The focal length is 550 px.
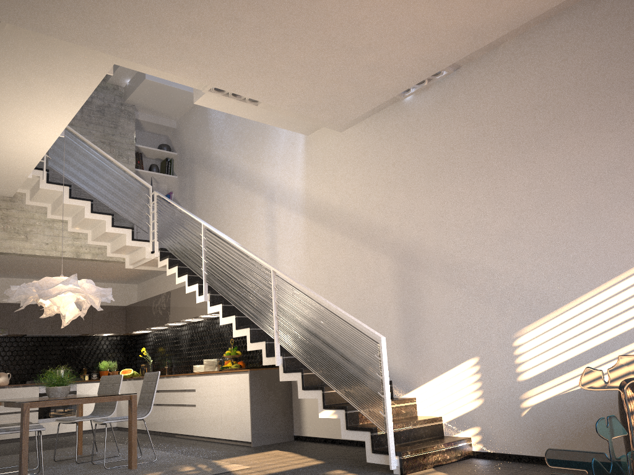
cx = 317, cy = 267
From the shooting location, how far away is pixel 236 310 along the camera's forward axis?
21.6ft

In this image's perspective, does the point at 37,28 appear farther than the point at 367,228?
No

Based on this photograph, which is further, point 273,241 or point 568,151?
point 273,241

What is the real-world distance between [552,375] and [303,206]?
368 centimetres

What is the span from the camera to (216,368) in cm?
805

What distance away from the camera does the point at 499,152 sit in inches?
188

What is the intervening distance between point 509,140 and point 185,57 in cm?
281

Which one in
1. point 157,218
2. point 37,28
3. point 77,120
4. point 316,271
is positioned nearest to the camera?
point 37,28

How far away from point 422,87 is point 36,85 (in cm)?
364

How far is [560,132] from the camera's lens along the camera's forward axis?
14.3 feet

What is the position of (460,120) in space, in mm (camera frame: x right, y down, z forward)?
(1337, -1376, 5113)

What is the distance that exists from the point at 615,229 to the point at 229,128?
6039mm

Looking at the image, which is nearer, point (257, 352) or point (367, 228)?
point (367, 228)

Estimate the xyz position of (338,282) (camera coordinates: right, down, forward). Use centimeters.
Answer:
(24, 18, 629)

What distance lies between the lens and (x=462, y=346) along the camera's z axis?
4927mm

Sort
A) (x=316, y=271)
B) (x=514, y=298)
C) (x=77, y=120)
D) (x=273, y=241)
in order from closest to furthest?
(x=514, y=298) → (x=316, y=271) → (x=273, y=241) → (x=77, y=120)

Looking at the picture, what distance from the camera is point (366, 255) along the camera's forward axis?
19.6 ft

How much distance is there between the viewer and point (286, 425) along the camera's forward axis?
263 inches

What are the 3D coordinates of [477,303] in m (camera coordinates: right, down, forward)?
(1.42, 0.32, 4.83)

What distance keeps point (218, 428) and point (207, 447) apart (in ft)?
1.38

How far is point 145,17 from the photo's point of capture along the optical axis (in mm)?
3978

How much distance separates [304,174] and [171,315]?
3.49 meters

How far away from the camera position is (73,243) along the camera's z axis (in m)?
8.35
